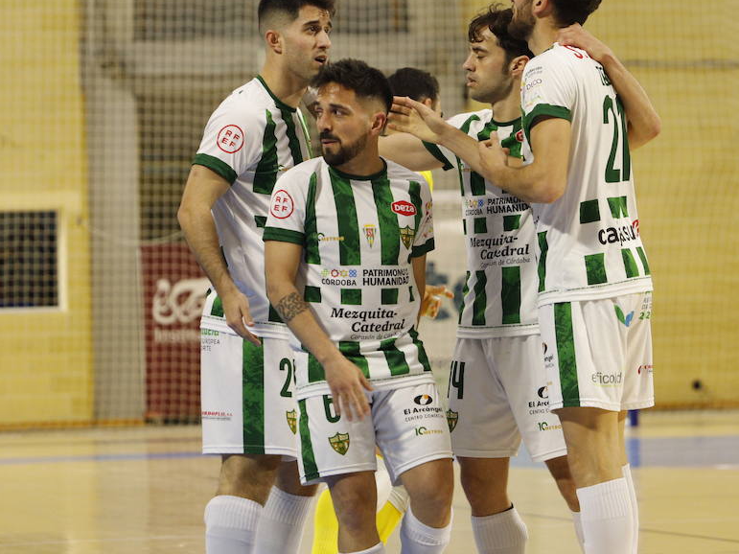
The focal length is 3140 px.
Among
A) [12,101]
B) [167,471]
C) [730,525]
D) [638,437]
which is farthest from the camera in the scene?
[12,101]

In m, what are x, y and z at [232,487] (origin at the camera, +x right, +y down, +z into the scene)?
(-0.38, 0.59, 8.80)

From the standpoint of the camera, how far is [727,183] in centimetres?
3609

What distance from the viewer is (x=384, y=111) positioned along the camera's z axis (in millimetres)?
8457

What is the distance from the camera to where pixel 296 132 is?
9.32 metres

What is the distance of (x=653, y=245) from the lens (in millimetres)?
35560

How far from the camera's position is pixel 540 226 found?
342 inches

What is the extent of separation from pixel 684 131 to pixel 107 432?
26.1 ft

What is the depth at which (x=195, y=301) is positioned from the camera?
33.6 meters

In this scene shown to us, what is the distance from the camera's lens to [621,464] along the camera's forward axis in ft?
28.1

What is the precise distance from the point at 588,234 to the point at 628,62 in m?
27.7

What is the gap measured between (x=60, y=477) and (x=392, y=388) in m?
14.3

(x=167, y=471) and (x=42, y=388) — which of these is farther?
(x=42, y=388)

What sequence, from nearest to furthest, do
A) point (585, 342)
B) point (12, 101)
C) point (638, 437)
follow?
point (585, 342) → point (638, 437) → point (12, 101)

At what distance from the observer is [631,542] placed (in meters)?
8.34

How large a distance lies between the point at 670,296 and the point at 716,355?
881 mm

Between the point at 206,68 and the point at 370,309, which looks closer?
the point at 370,309

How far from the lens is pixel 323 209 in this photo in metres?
8.44

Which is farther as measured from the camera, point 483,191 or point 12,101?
point 12,101

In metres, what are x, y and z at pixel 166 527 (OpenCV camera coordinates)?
(-1.05, 1.29, 16.18)

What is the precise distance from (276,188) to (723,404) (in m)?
27.7

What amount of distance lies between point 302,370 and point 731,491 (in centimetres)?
1082

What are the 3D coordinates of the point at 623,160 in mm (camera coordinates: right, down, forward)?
(705, -323, 8698)
